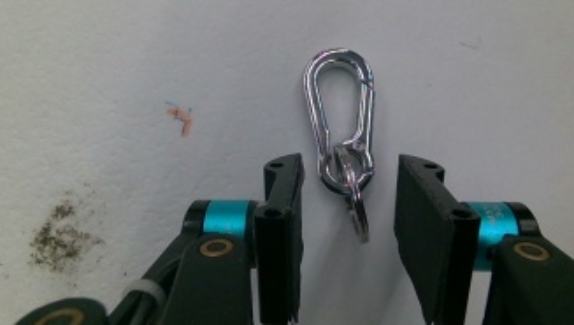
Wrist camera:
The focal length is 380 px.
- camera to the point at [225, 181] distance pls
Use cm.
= 12.7
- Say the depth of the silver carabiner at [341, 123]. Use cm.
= 12.8
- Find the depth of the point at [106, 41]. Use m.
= 0.134
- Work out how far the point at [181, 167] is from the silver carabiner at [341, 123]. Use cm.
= 5.5
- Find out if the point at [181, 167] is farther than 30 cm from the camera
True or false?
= false
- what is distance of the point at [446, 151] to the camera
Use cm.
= 12.6
